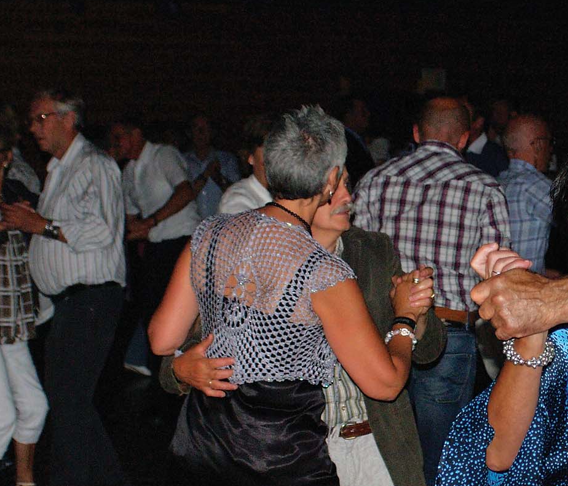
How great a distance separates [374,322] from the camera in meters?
3.07

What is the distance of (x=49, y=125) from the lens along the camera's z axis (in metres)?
5.43

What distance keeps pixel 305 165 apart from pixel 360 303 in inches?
14.0

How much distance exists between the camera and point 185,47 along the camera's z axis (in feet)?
47.7

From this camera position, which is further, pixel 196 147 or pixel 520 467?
pixel 196 147

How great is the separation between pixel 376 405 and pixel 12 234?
8.64 feet

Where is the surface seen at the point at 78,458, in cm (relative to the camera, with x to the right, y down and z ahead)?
(-90, 94, 524)

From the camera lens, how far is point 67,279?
5.24 m

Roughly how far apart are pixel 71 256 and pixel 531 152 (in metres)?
2.15

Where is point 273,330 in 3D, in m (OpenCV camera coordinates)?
(-0.02, 0.19, 2.67)

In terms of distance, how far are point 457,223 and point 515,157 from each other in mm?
1216

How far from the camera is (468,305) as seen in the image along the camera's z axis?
15.1 feet

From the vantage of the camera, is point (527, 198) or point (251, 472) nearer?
point (251, 472)

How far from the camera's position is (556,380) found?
7.10ft

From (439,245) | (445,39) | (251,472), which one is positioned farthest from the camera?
(445,39)

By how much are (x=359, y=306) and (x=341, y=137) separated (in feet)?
1.46

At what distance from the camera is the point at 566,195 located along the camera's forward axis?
95.2 inches

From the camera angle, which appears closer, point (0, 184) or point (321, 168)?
point (321, 168)

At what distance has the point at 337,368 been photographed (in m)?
3.14

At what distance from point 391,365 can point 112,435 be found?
4.84 meters

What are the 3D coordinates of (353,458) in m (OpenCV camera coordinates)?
(0.18, 0.56, 3.10)

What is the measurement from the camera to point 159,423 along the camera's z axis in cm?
766

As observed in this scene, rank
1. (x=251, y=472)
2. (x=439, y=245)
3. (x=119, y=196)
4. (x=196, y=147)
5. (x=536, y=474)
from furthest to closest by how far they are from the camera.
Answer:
(x=196, y=147) → (x=119, y=196) → (x=439, y=245) → (x=251, y=472) → (x=536, y=474)
